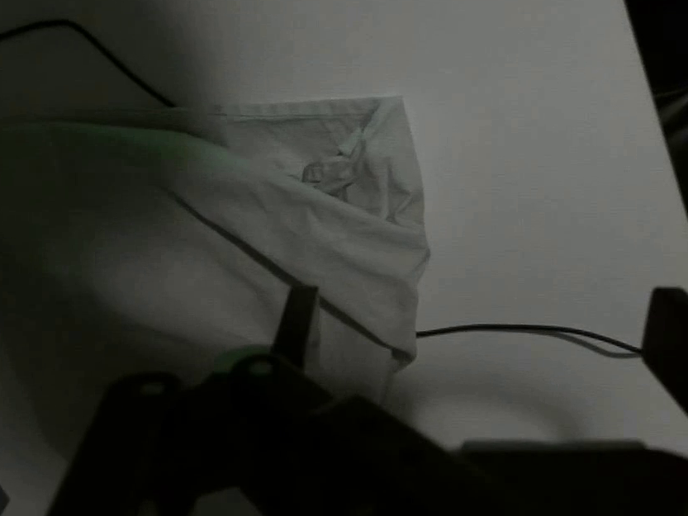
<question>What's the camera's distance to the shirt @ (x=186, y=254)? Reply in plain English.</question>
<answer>The distance between the camera and the shirt @ (x=186, y=254) comes out to 46.4cm.</answer>
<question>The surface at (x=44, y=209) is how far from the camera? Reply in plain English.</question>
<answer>In this image, the depth of the surface at (x=44, y=209) is roughly 48.6cm.</answer>
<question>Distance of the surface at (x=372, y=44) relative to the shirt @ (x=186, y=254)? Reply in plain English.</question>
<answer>As the crow flies, the shirt @ (x=186, y=254) to the surface at (x=372, y=44) is 20.7cm.</answer>
